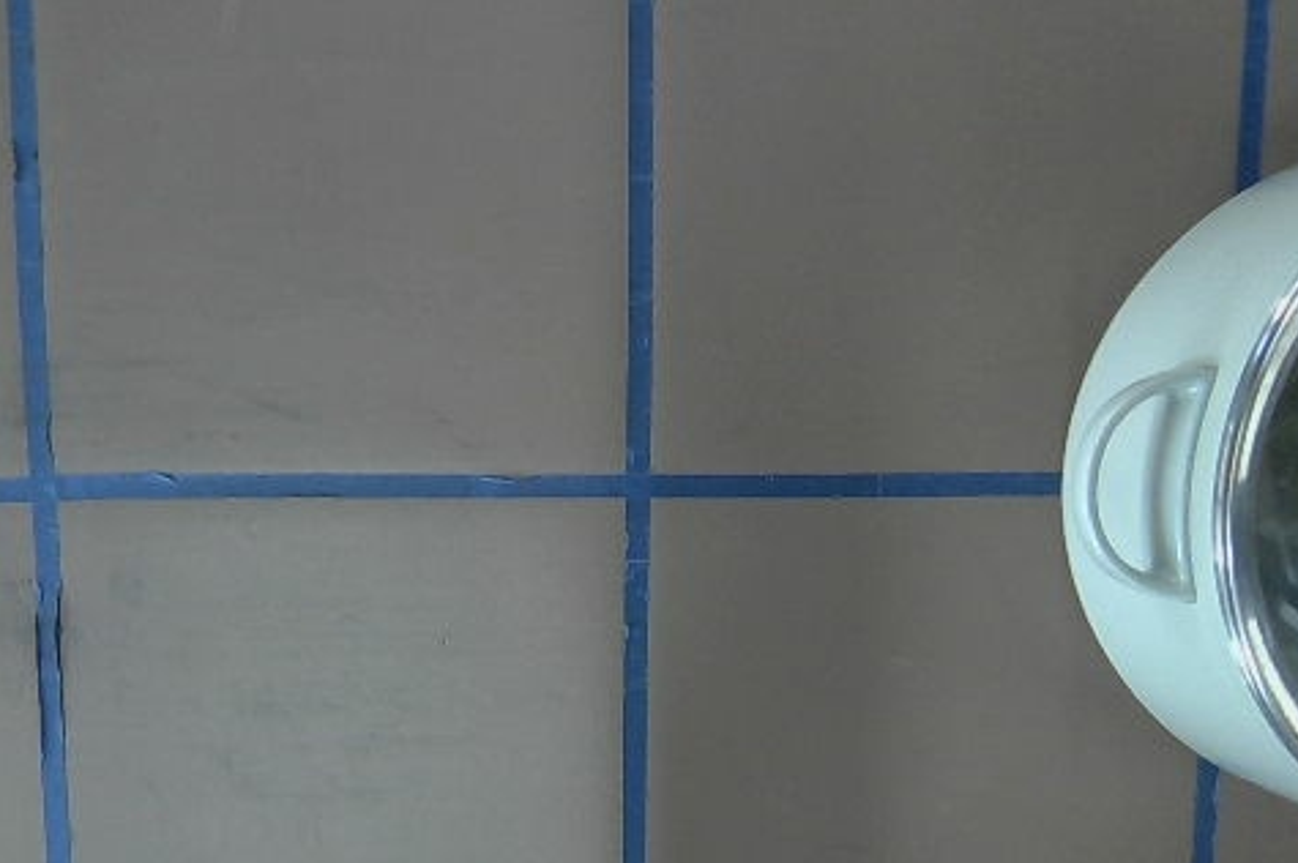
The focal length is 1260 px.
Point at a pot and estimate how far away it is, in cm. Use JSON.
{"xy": [1252, 441], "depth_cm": 38.2}
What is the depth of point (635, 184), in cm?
50.2
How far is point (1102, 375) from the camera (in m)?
0.475
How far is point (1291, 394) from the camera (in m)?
0.483
